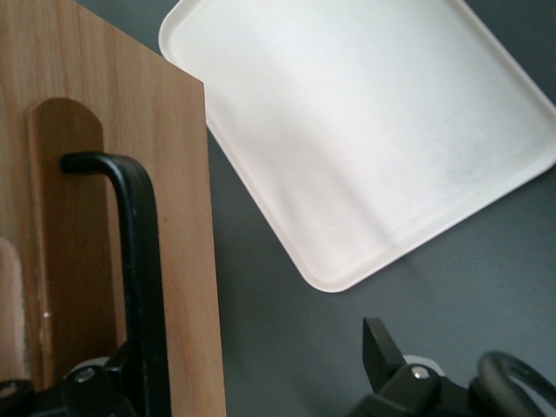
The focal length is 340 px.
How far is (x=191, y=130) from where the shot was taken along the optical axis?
22.2 cm

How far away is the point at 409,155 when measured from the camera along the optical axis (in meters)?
0.327

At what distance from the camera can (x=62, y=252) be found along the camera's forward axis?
125 mm

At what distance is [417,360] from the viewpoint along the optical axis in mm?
104

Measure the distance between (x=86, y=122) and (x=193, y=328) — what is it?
0.126 meters

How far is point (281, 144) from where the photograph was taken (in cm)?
37.2

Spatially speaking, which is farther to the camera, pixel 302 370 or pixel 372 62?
pixel 302 370

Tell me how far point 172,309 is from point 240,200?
22.3 centimetres

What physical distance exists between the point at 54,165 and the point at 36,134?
0.040 feet

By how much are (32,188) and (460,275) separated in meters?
0.333

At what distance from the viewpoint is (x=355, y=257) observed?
348 millimetres

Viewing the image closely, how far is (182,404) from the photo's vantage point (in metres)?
0.179

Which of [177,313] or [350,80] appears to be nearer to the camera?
[177,313]

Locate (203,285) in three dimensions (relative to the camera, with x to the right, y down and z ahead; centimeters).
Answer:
(-5.0, 4.9, 21.4)

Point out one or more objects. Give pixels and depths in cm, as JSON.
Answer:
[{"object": "handle", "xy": [140, 260], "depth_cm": 11.3}]

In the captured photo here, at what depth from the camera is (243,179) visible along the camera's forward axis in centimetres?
38.9

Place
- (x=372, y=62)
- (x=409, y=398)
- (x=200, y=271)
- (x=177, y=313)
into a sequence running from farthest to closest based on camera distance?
(x=372, y=62) → (x=200, y=271) → (x=177, y=313) → (x=409, y=398)

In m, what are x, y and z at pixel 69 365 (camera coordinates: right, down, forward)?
(-0.078, 0.057, 0.121)
